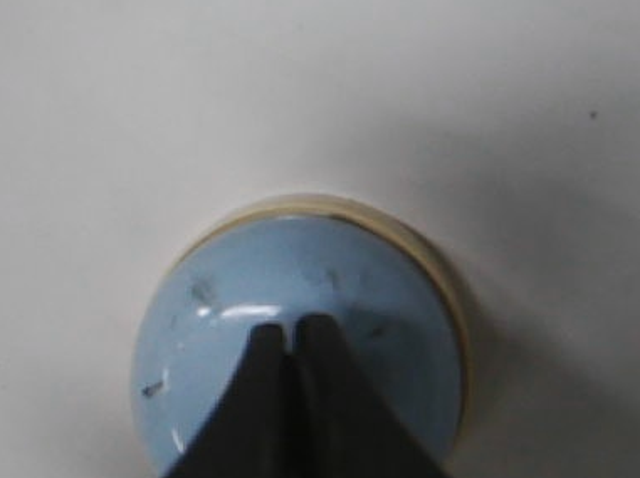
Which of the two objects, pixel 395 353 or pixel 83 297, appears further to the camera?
pixel 83 297

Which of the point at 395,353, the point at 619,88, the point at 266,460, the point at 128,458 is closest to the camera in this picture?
the point at 266,460

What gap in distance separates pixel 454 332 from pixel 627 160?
4.8 cm

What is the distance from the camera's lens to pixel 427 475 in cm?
7.9

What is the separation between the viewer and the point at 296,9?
0.163 metres

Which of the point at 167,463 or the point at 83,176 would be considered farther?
the point at 83,176

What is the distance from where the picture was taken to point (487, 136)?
0.534 ft

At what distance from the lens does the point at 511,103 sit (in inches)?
6.35

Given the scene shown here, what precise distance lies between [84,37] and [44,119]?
0.064ft

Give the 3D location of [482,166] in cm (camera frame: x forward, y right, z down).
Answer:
(16.4, 3.2, -1.4)

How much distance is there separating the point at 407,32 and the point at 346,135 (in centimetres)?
2.3

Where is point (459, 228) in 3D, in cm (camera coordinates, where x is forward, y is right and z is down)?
(16.6, 2.8, -0.2)

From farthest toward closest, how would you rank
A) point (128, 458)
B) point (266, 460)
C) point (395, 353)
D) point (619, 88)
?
point (128, 458), point (619, 88), point (395, 353), point (266, 460)

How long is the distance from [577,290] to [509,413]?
2.8cm

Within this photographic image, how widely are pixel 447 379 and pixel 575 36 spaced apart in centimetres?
7.0

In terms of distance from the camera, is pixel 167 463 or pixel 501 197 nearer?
pixel 167 463

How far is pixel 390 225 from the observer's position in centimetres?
15.7

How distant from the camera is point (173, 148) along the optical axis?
169 mm

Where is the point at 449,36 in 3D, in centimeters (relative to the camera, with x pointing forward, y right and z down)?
(16.1, 2.5, -4.0)

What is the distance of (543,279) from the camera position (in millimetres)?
166

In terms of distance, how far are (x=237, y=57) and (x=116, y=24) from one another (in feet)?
0.087

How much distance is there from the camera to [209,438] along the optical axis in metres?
0.085

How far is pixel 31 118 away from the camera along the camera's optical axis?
0.563ft
